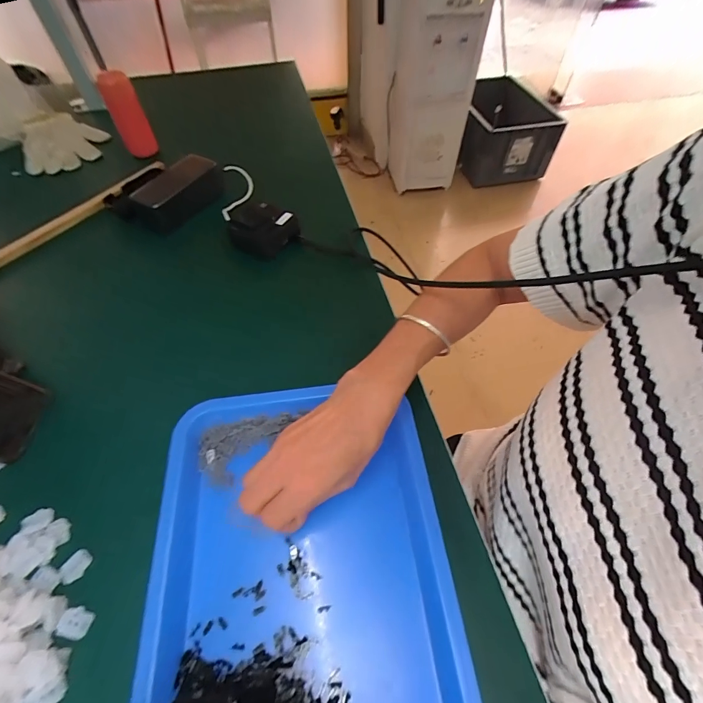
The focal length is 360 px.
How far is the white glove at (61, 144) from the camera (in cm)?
68.0
